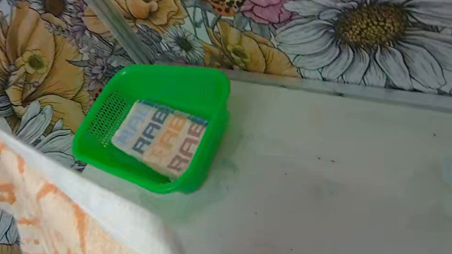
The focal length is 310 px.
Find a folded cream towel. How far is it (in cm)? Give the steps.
Position in the image: (160, 141)
Edge pixels: (144, 163), (173, 109)
Size in the image = sqrt((173 - 144)^2 + (163 - 109)^2) = 61 px
True size ≈ 13.3 cm
Distance = focal length * true size / size in the image = 310 * 13.3 / 61 = 67.6 cm
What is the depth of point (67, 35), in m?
0.81
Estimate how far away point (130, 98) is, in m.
0.86
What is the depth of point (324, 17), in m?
0.53
